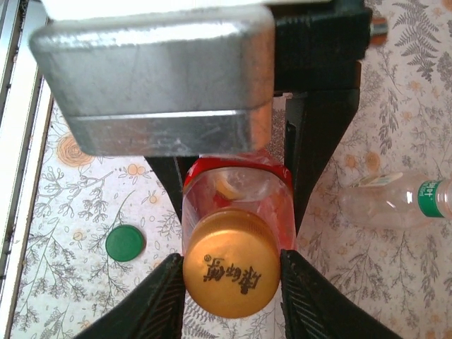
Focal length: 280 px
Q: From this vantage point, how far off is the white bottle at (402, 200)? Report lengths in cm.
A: roughly 29.3 cm
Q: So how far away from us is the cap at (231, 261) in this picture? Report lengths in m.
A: roughly 0.082 m
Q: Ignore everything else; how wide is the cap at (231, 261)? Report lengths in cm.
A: roughly 2.9 cm
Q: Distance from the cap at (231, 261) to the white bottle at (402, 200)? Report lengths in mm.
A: roughly 283 mm
